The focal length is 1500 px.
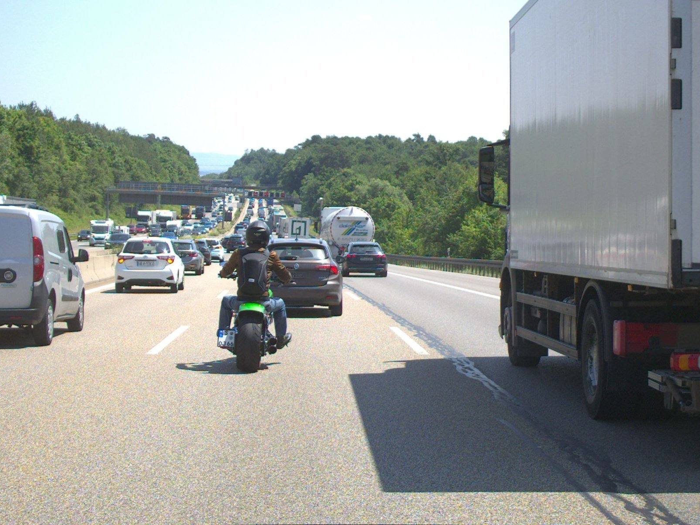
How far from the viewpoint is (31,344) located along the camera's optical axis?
20226 mm

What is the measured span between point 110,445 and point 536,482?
3.33 meters

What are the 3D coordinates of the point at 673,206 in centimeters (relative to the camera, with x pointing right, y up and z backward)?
(208, 35, -963)

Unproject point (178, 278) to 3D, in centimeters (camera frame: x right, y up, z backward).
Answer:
(-449, -41, -3925)

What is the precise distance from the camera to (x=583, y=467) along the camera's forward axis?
32.5 ft

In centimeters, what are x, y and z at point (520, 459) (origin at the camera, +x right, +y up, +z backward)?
(115, -132, -1014)

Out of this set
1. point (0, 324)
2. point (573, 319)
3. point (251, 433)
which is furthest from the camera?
point (0, 324)

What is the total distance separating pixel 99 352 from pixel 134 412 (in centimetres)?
641

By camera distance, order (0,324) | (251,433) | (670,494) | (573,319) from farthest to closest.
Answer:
1. (0,324)
2. (573,319)
3. (251,433)
4. (670,494)

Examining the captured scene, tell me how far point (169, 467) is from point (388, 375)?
6599mm

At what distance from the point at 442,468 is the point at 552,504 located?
53.6 inches

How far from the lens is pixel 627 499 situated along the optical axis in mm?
8771

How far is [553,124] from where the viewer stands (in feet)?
48.2

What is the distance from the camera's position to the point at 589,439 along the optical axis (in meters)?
11.4

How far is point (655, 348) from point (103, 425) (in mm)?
4338

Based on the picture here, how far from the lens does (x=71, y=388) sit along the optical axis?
14.6 m

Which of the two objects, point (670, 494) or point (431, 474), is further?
point (431, 474)

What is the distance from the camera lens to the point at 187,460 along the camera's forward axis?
32.9 feet

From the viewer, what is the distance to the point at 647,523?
7.92 m

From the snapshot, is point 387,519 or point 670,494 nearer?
point 387,519

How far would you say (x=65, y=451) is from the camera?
1050cm

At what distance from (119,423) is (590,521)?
5.07 m

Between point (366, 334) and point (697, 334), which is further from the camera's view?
point (366, 334)
